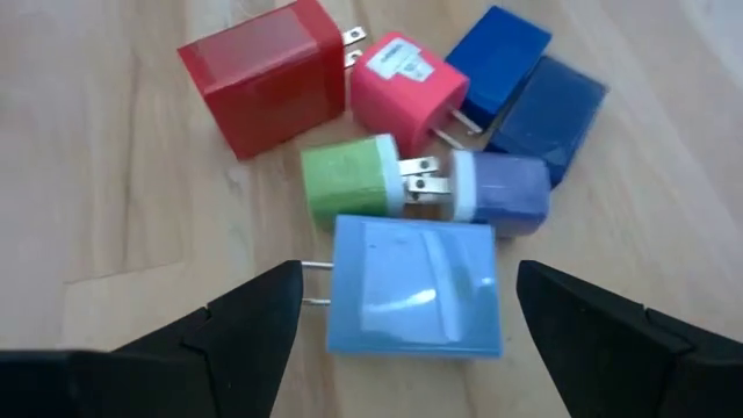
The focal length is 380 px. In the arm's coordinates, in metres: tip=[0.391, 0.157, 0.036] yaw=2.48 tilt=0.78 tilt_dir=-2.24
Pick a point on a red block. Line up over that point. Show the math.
Red block: pixel (261, 86)
Going straight down, the gripper lands at: (407, 282)
Error right in the picture ≈ -0.050 m
Error up in the picture ≈ 0.065 m
Picture right, in the arm's axes = (cos(yaw), sin(yaw)) = (cos(2.48), sin(2.48)) = (-0.789, 0.614)
Picture up, in the arm's axes = (-sin(yaw), cos(yaw)) = (-0.614, -0.789)
Move = error right × picture right + error up × picture up = -0.050 × (-0.789, 0.614) + 0.065 × (-0.614, -0.789) = (0.000, -0.082) m
Target = tip + move = (0.391, 0.157) + (0.000, -0.082) = (0.391, 0.075) m
Distance to move = √(0.000² + (-0.082)²) = 0.082 m
Lined up before moving (within 0.02 m)? 0.082 ≥ 0.02, so no
